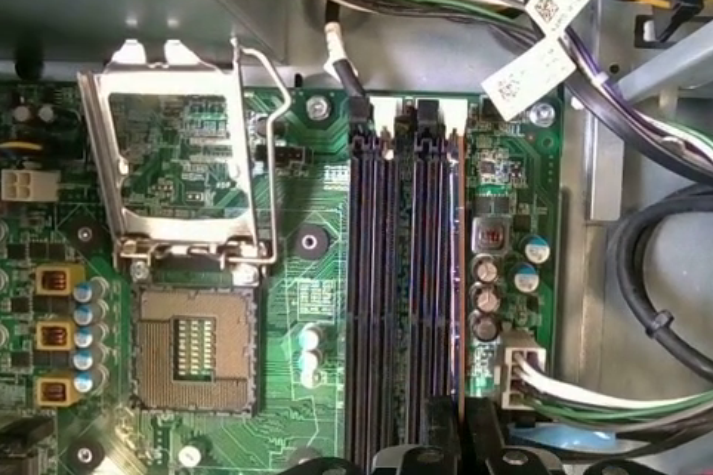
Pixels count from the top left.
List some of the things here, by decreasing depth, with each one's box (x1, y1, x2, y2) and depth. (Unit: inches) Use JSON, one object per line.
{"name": "cylindrical capacitor", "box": [178, 444, 203, 468], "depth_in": 7.7}
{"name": "cylindrical capacitor", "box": [74, 324, 107, 349], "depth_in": 7.4}
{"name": "metal CPU socket bracket", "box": [78, 38, 291, 284], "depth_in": 7.4}
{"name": "cylindrical capacitor", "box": [72, 365, 107, 395], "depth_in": 7.4}
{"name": "cylindrical capacitor", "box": [72, 277, 108, 303], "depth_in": 7.4}
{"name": "cylindrical capacitor", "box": [299, 324, 324, 351], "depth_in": 7.4}
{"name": "cylindrical capacitor", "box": [72, 302, 107, 327], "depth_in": 7.3}
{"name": "white power connector", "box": [494, 330, 546, 411], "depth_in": 7.3}
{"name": "cylindrical capacitor", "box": [513, 263, 540, 294], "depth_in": 7.2}
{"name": "cylindrical capacitor", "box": [522, 235, 550, 266], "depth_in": 7.2}
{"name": "cylindrical capacitor", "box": [470, 312, 500, 342], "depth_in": 7.1}
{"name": "cylindrical capacitor", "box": [472, 256, 499, 283], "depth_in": 7.1}
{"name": "white power connector", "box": [0, 169, 59, 203], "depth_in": 7.1}
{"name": "cylindrical capacitor", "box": [470, 284, 501, 312], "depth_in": 7.1}

